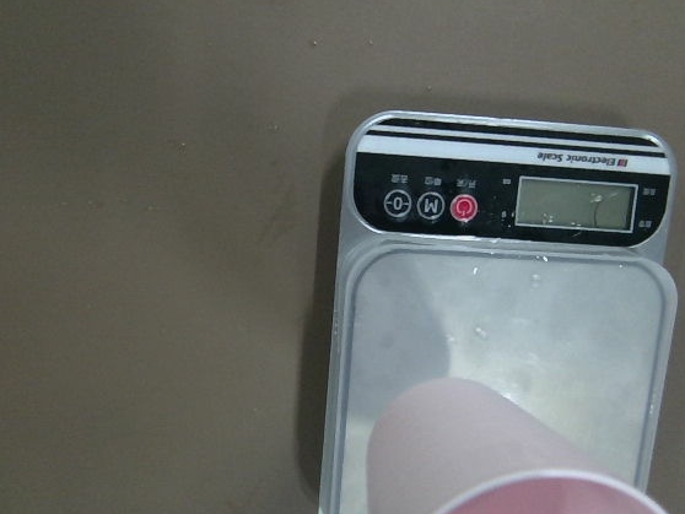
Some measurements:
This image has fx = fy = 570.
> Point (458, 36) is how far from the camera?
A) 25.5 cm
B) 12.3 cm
A
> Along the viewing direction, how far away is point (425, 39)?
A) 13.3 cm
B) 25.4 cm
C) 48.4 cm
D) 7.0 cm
B
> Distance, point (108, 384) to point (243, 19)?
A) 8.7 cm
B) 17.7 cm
B
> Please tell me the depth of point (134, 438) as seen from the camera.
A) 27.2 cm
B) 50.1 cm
A
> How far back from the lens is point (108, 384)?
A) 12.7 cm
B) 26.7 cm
B
